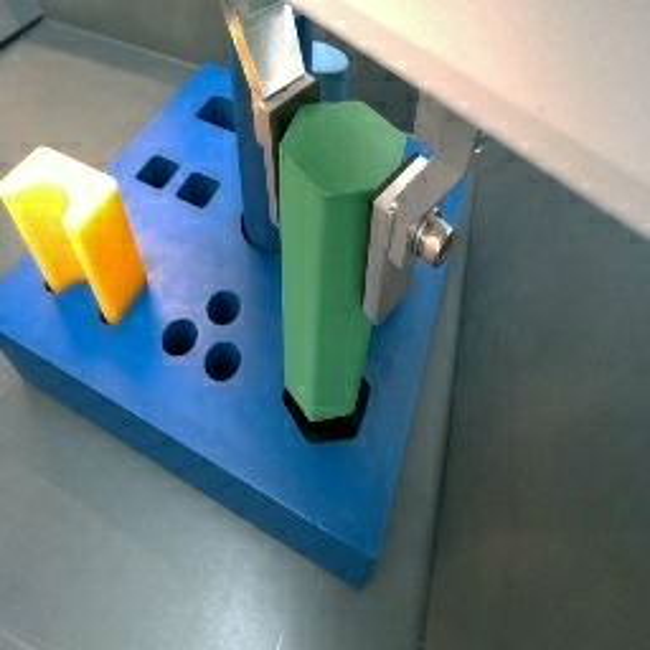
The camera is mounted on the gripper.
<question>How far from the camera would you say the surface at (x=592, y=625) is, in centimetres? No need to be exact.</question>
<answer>15 centimetres</answer>
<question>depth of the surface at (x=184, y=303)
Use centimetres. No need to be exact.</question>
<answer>22 centimetres</answer>
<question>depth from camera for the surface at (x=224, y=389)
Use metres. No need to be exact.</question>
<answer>0.20 metres</answer>
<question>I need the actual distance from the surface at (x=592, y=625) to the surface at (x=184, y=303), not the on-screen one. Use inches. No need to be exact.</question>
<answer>8 inches</answer>
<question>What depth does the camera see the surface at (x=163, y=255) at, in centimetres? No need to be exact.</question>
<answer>24 centimetres</answer>
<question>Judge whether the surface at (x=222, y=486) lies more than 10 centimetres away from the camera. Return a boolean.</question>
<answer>true</answer>
